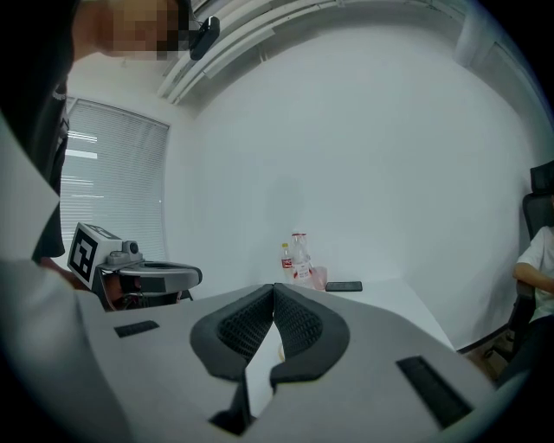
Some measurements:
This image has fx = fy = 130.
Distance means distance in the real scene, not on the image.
the spot at pixel [334, 276] ↔ the spot at pixel [281, 279] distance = 29.3 cm
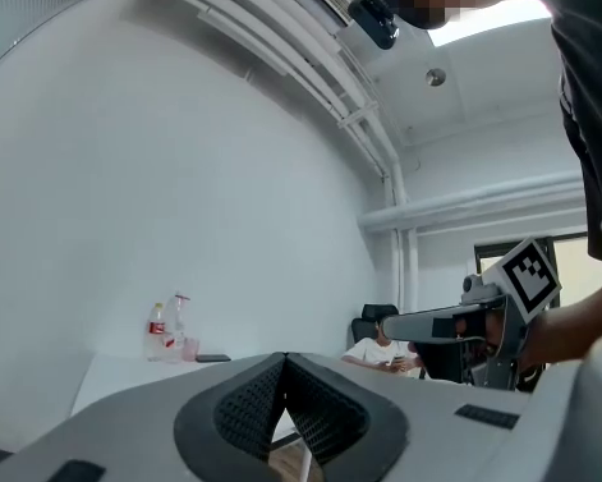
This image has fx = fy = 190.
the spot at pixel [267, 301] ↔ the spot at pixel [127, 303] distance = 73.9 cm
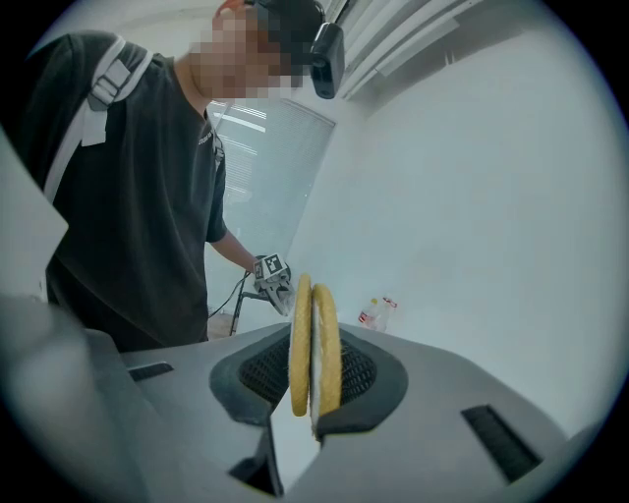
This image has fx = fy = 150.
the spot at pixel [403, 307] ↔ the spot at pixel [382, 133] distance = 126.8 cm
